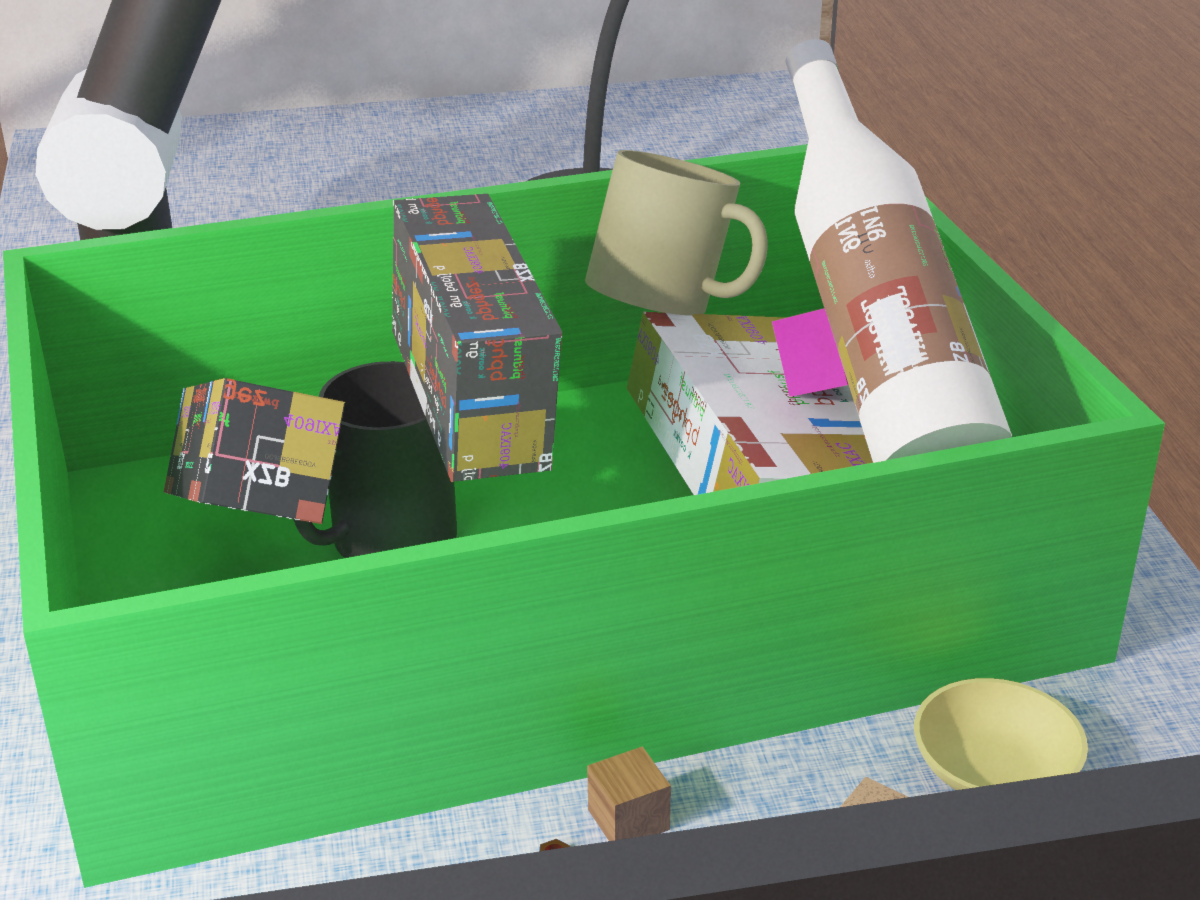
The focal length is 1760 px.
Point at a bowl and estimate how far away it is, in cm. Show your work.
Position in the image: (997, 734)
Edge pixels: (917, 741), (1076, 718)
Size in pixels = √((1076 - 917)² + (741 - 718)²) = 161 px
True size ≈ 8.9 cm
Depth = focal length × true size / size in pixels = 1760 × 8.9 / 161 = 97.3 cm
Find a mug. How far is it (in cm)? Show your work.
Position in the image: (669, 235)
Edge pixels: (601, 218), (765, 259)
Size in pixels = √((765 - 601)² + (259 - 218)²) = 169 px
True size ≈ 11.2 cm
Depth = focal length × true size / size in pixels = 1760 × 11.2 / 169 = 116.6 cm
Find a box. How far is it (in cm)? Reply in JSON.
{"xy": [474, 337], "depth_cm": 97.3}
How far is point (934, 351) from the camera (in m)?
0.961
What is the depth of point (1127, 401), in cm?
97.8
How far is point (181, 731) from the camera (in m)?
0.872
